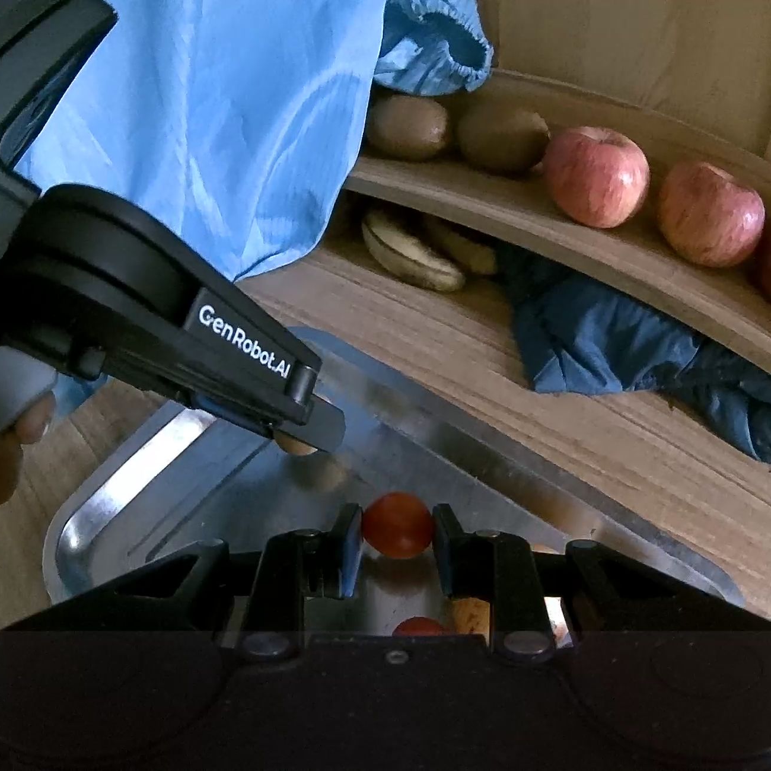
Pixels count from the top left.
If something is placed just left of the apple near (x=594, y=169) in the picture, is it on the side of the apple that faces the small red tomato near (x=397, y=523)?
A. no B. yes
B
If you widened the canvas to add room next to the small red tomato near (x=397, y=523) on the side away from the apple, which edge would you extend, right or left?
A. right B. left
B
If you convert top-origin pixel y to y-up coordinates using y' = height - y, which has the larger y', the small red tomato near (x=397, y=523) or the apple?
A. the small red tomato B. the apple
B
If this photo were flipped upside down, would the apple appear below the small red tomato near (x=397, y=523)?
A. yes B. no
A
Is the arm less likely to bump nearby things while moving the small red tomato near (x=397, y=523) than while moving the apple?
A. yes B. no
A
